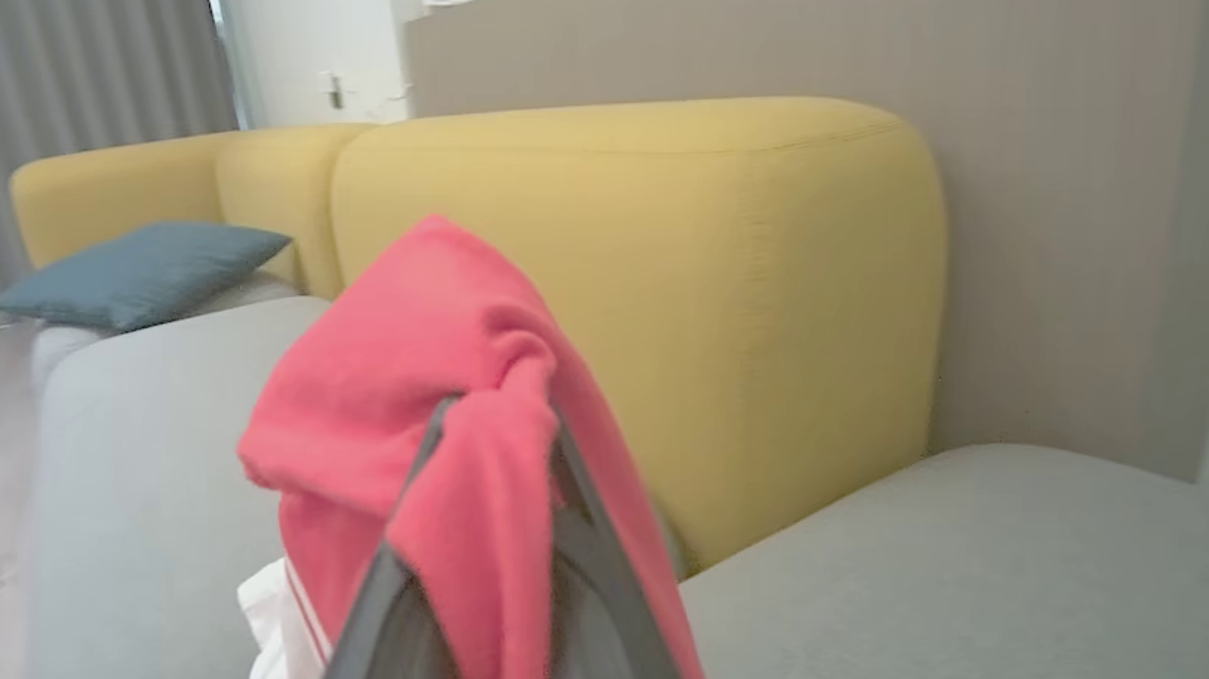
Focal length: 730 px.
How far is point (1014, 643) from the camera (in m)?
0.424
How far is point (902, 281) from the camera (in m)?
0.693
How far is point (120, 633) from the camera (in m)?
0.574
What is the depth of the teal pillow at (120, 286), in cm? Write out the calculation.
True size ~ 50.9 cm
Opposite edges: (40, 318), (265, 231)
Apparent size = sqrt((265 - 40)**2 + (318 - 231)**2) = 241 px
Depth = focal length * true size / apparent size = 730 * 50.9 / 241 = 154.2 cm
